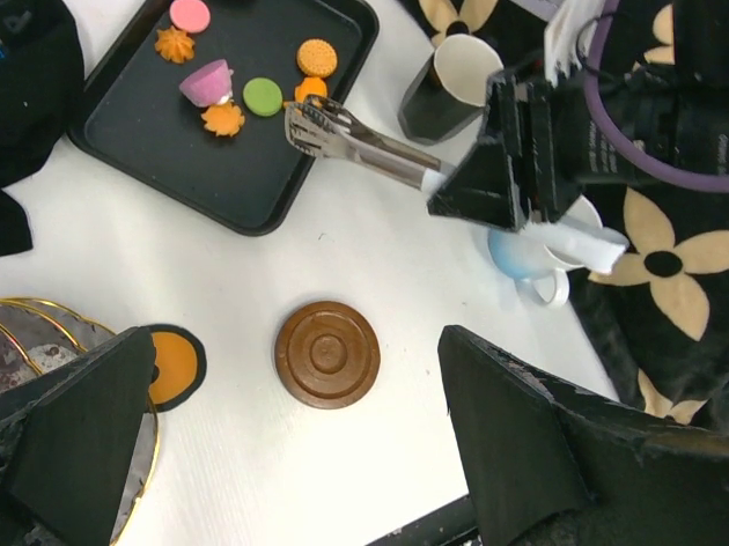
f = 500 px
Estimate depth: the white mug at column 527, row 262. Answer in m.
About 0.543 m
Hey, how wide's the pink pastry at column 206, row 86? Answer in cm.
About 5.1 cm
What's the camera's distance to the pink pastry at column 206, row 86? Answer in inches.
About 20.0 in
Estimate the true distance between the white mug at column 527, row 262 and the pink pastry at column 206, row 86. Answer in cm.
About 38.8 cm
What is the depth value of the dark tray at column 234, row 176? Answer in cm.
About 53.6 cm
